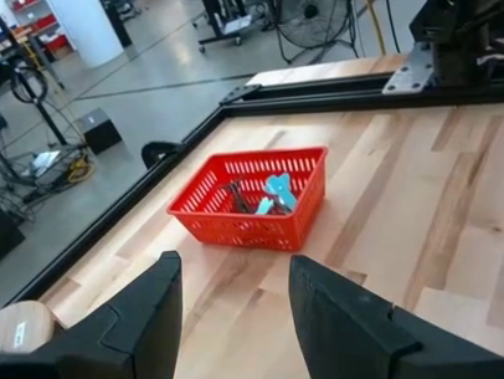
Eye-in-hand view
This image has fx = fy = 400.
depth of the red basket (millimeters): 454
the red basket physical width (millimeters): 154
